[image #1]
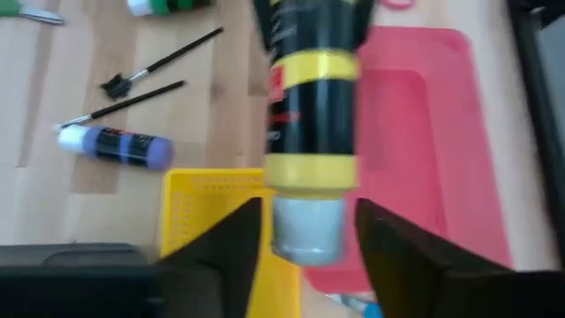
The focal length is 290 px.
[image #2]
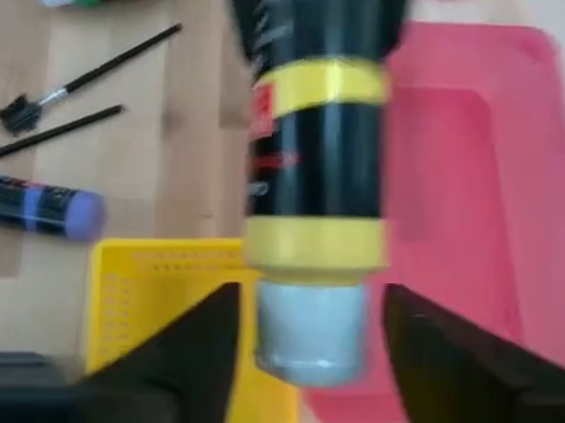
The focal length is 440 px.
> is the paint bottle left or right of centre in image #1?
left
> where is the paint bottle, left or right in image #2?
left
